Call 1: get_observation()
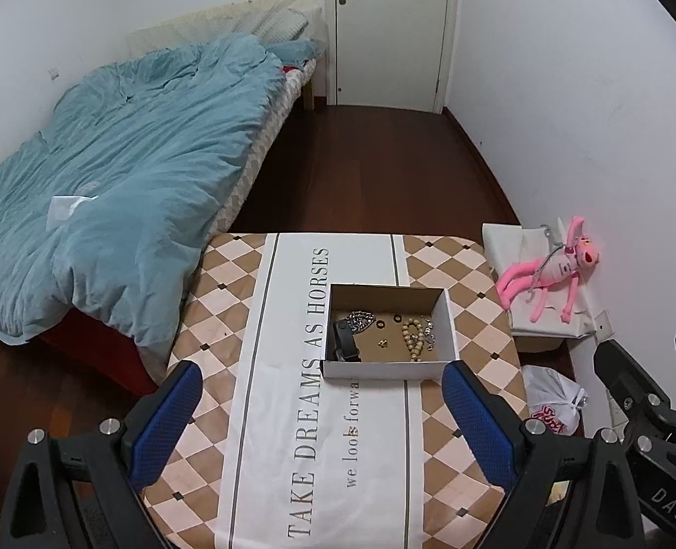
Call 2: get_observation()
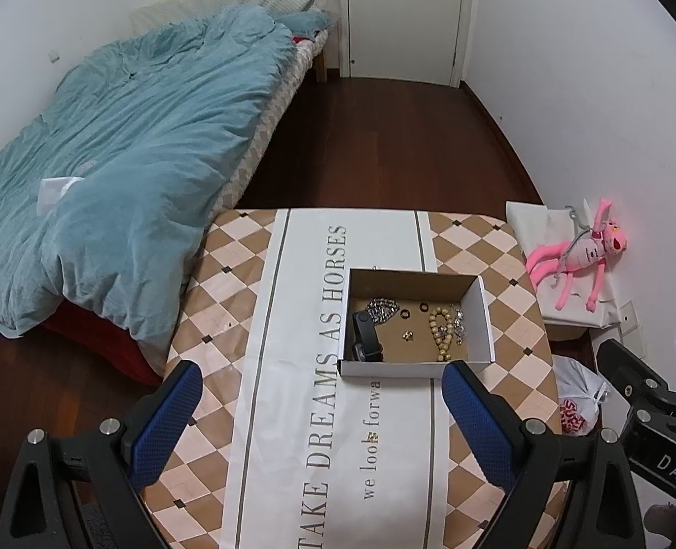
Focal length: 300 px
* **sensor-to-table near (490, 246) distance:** 48.1 centimeters
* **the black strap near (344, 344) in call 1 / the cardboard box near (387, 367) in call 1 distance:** 6.5 centimeters
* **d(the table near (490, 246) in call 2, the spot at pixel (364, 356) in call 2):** 30.8 centimeters
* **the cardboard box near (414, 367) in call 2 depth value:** 31.3 centimeters
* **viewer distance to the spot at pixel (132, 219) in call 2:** 34.6 centimeters
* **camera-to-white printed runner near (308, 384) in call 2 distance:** 36.1 centimeters
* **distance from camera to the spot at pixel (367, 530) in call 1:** 27.9 centimeters
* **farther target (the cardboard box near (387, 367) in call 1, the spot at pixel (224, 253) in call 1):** the spot at pixel (224, 253) in call 1
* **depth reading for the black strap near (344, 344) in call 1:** 39.6 centimeters
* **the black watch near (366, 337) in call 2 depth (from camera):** 34.2 centimeters
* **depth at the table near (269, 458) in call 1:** 33.8 centimeters
